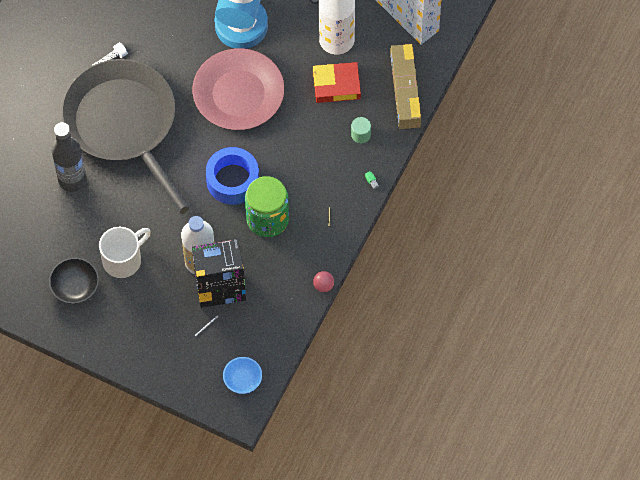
<question>Measure how far the bottle at pixel column 68, row 160 and the bowl at pixel column 242, row 375 are from each other.</question>
<answer>1.9 feet</answer>
<question>How far into the scene is the pan at pixel column 122, row 114, counting from the camera?</question>
<answer>18.2 feet</answer>
<question>Distance of the bolt at pixel column 115, row 53 relative to the pan at pixel column 122, row 114?</question>
<answer>0.5 feet</answer>
<question>In the actual world, the surface at column 74, row 138 is how far from the surface at column 401, row 152?</question>
<answer>2.3 feet</answer>
<question>Using depth, how far is the surface at column 213, row 186 from the surface at column 405, row 178?</question>
<answer>3.1 feet</answer>
<question>Along the viewing direction, how far away is the bolt at pixel column 115, row 53?</question>
<answer>18.3 feet</answer>
